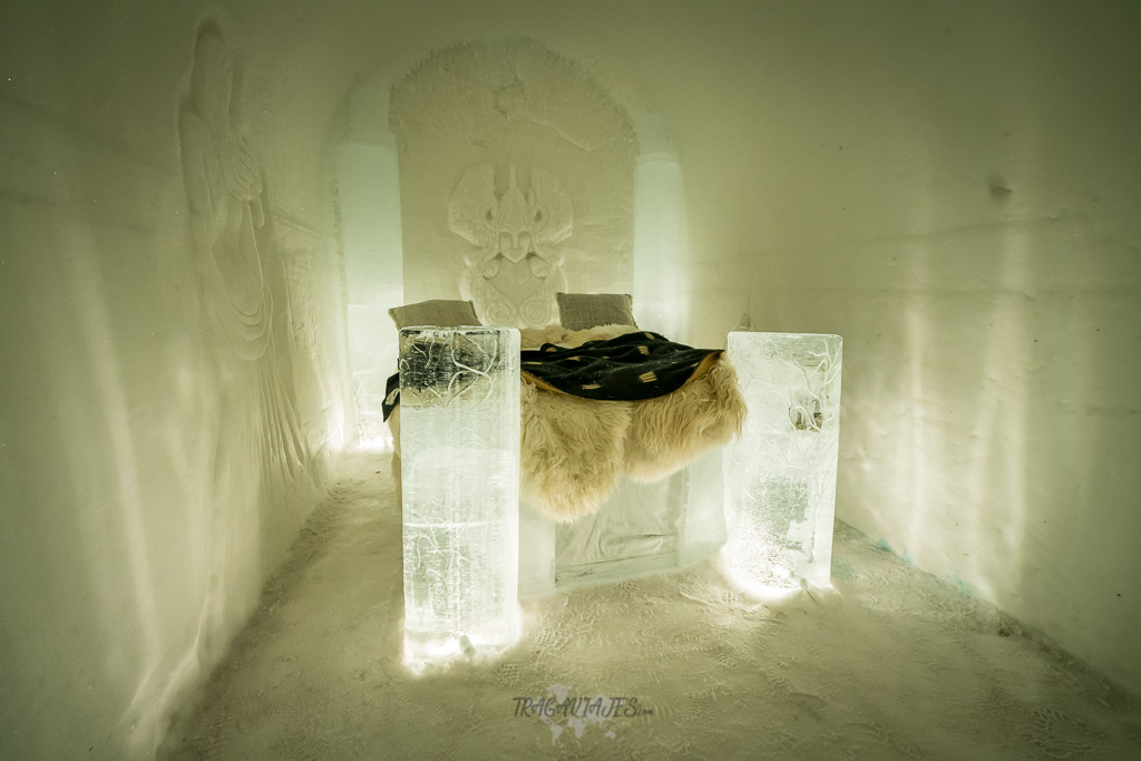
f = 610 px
In this picture, how far from the camera is the glowing ice block at [459, 489]? Give it in metres.
2.15

I need the depth offset of the gray pillow at [435, 314] relative to the fur blanket at [611, 431], please. Give it in metres.
1.76

i need the depth for the dark blanket at [605, 369]
Give it in metres.
2.75

How much distance separates the camera from point [1112, 633]? Give it in metres.
2.10

How far is point [582, 561] from me, looking through this camera? Give it in metres.
2.64

